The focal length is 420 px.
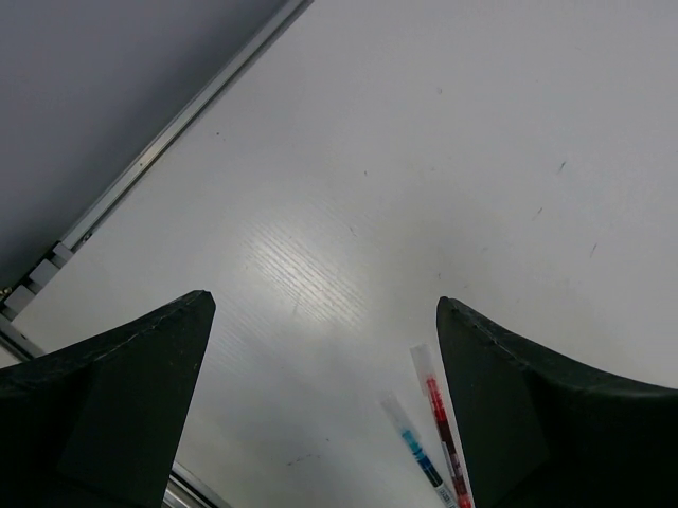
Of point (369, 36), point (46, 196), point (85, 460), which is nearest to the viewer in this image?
point (85, 460)

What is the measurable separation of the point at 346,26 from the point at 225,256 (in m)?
0.26

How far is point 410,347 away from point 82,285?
0.29 meters

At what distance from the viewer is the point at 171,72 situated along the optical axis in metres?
0.38

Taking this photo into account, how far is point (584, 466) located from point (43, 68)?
36.6 cm

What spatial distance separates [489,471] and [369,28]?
0.42 meters

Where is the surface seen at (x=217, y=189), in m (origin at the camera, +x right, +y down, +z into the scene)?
(-0.109, -0.061, 0.373)

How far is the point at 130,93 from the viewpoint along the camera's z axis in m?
0.36

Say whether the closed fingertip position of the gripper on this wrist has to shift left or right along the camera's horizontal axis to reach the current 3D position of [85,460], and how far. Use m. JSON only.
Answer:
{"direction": "left", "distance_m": 0.041}

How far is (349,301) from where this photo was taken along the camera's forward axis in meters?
0.37

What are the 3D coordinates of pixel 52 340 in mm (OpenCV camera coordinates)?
(-239, 69, 343)

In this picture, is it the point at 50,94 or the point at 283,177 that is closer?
the point at 50,94

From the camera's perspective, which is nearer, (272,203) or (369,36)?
(272,203)

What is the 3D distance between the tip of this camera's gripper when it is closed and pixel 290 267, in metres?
0.22

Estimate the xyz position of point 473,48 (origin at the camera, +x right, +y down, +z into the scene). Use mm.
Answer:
(135, -212, 417)

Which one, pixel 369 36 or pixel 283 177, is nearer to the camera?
pixel 283 177

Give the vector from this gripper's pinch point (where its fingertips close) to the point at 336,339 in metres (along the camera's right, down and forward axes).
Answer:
(0.004, 0.054, 0.211)

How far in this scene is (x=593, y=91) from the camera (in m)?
0.42

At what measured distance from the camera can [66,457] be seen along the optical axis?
71mm

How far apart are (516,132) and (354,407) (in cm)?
30.3

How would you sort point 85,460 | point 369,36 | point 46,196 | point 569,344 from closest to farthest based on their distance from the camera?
point 85,460, point 46,196, point 569,344, point 369,36

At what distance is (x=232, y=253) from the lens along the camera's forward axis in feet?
1.20

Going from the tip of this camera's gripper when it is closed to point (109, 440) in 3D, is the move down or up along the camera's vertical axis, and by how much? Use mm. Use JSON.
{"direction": "down", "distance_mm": 21}

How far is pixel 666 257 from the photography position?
0.40 meters

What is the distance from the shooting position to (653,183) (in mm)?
410

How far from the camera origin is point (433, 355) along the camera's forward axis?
0.37m

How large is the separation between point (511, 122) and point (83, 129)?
389mm
